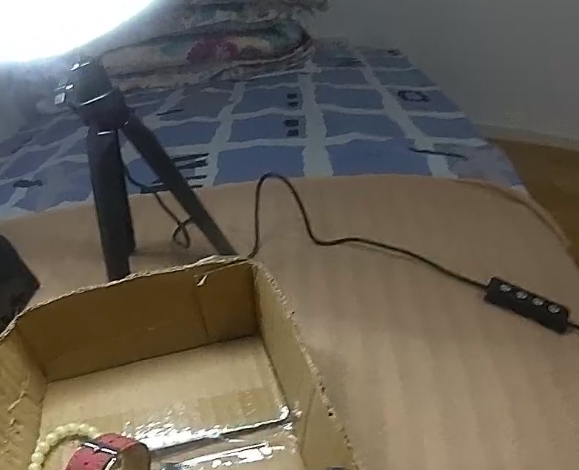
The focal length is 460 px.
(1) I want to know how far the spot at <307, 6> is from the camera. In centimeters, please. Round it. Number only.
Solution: 93
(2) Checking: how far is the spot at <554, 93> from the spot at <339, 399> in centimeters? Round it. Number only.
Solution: 167
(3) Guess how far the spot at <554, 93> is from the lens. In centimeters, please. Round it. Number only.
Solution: 145
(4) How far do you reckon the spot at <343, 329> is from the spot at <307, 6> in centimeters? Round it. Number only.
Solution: 85
